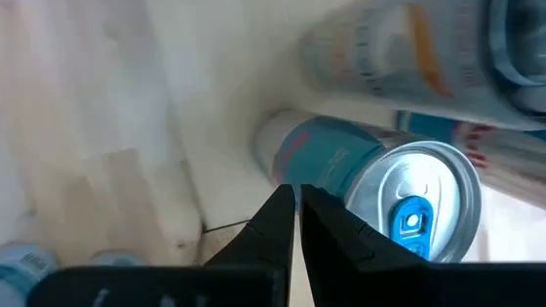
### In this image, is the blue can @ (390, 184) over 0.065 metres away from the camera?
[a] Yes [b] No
a

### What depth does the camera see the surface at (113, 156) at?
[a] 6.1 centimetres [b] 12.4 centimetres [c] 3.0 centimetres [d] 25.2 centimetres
d

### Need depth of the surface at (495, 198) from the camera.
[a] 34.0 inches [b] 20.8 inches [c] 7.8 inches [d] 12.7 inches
d

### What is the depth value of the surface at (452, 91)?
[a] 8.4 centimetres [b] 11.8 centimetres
a

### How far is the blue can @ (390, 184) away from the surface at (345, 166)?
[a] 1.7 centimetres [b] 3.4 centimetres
a

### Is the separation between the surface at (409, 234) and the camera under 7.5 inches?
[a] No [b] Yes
b

